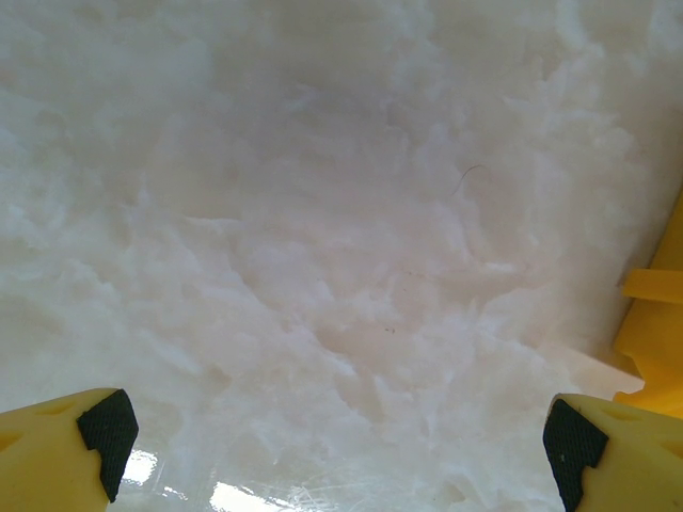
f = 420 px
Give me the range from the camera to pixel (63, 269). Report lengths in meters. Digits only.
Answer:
0.171
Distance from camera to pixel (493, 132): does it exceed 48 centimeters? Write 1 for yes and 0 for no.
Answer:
0
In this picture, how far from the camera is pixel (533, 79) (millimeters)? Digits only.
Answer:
197
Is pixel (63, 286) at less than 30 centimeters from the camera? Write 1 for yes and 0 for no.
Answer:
1
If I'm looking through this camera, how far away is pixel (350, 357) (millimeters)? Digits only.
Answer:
187
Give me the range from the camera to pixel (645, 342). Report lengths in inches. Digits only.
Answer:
7.2
